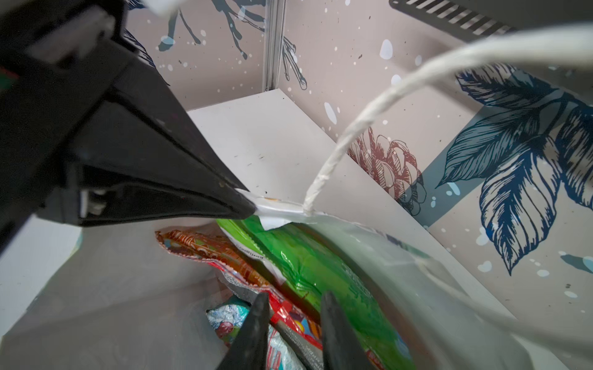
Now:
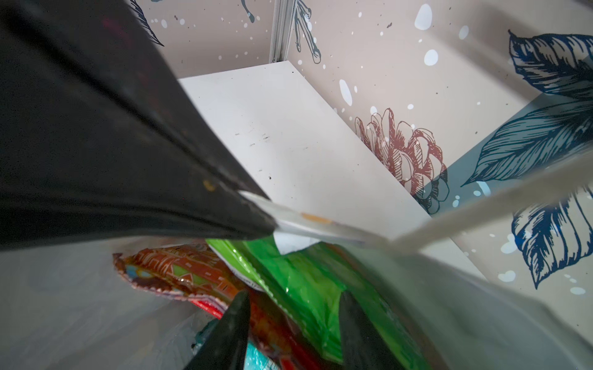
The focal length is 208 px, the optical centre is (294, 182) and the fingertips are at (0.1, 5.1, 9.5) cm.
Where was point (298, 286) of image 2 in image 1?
[279, 249]
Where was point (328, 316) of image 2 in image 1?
[300, 267]
